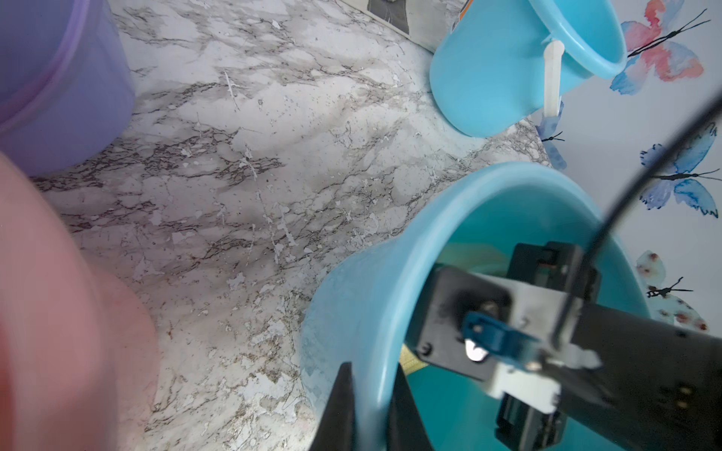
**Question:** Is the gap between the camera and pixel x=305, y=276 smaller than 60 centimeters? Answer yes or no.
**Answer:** yes

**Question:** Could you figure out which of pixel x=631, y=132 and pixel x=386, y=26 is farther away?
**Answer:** pixel x=631, y=132

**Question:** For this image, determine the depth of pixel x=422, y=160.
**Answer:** approx. 38.0 centimeters

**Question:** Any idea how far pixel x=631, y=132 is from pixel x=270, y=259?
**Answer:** approx. 68.5 centimeters

